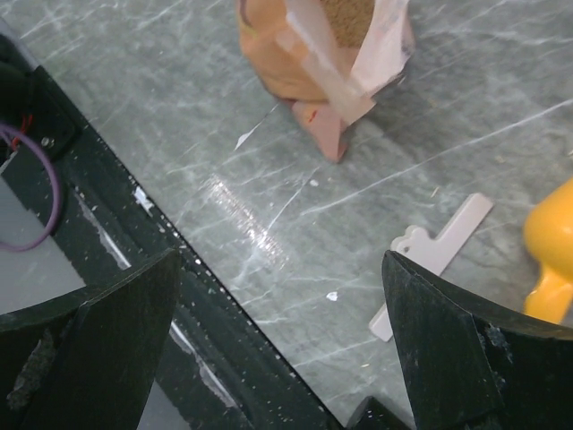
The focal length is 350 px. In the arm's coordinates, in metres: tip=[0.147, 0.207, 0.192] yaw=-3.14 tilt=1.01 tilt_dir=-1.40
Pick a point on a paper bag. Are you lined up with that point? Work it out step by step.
Paper bag: at (293, 53)
Going straight down, the gripper lands at: (341, 255)
Gap right in the image ≈ -0.018 m
Gap up in the image ≈ 0.141 m
Image right, in the arm's axes = (cos(yaw), sin(yaw)) = (cos(-3.14), sin(-3.14)) = (-1.000, -0.002)
Image up, in the arm's axes = (-sin(yaw), cos(yaw)) = (0.002, -1.000)
Move = gap right × image right + gap up × image up = -0.018 × (-1.000, -0.002) + 0.141 × (0.002, -1.000) = (0.018, -0.141) m
Target = tip + move = (0.147, 0.207) + (0.018, -0.141) = (0.165, 0.066) m
Length of the move = √(0.018² + (-0.141)²) = 0.142 m
Lined up (within 0.02 m)? 0.142 ≥ 0.02, so no
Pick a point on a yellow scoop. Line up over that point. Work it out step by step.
Yellow scoop: at (548, 230)
Going straight down, the gripper lands at: (341, 255)
Gap right in the image ≈ 0.153 m
Gap up in the image ≈ 0.018 m
Image right, in the arm's axes = (cos(yaw), sin(yaw)) = (cos(-3.14), sin(-3.14)) = (-1.000, -0.002)
Image up, in the arm's axes = (-sin(yaw), cos(yaw)) = (0.002, -1.000)
Move = gap right × image right + gap up × image up = 0.153 × (-1.000, -0.002) + 0.018 × (0.002, -1.000) = (-0.153, -0.018) m
Target = tip + move = (0.147, 0.207) + (-0.153, -0.018) = (-0.006, 0.189) m
Length of the move = √((-0.153)² + (-0.018)²) = 0.154 m
Lined up to begin with (within 0.02 m)? 0.154 ≥ 0.02, so no
